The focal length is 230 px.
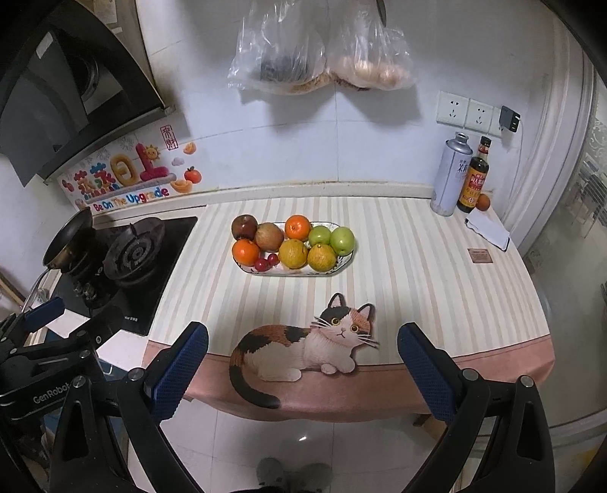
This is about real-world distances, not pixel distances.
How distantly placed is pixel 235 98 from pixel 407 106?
426mm

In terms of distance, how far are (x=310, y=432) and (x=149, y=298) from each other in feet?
3.038

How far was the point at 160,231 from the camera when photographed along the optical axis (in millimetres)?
601

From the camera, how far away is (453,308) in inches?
16.55

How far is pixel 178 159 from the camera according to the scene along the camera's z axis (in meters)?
0.609

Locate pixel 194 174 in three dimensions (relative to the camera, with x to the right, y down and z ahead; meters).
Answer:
(-0.340, -0.265, 0.657)

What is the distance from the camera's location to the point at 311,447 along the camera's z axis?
2.751ft

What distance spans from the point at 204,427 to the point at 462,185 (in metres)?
1.508

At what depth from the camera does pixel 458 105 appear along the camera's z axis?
0.402 meters

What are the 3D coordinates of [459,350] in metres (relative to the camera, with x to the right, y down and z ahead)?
(0.311, 0.184, 0.361)

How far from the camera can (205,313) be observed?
0.480 metres

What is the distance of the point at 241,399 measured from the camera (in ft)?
1.173

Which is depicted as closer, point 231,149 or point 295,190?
point 231,149

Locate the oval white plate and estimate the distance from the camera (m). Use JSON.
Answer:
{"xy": [343, 262], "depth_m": 0.507}

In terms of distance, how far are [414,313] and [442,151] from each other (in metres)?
0.459

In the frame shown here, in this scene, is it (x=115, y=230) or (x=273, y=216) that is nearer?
(x=273, y=216)

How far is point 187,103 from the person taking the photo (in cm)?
46.6

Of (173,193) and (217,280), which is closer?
(217,280)
